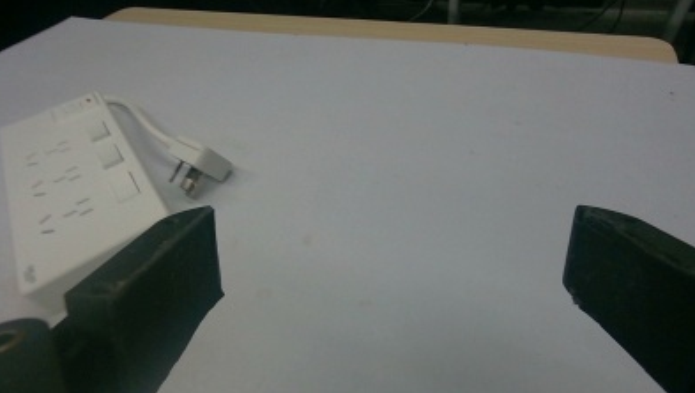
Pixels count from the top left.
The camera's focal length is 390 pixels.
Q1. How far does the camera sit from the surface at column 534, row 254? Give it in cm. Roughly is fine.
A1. approximately 22 cm

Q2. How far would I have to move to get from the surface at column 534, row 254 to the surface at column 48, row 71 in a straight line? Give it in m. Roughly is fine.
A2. approximately 0.56 m

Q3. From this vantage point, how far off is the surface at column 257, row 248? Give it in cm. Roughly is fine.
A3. approximately 24 cm

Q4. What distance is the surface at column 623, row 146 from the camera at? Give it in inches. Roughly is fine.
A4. approximately 11 in

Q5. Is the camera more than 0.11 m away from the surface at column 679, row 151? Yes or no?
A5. yes

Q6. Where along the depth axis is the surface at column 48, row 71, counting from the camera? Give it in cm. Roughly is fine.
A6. approximately 47 cm

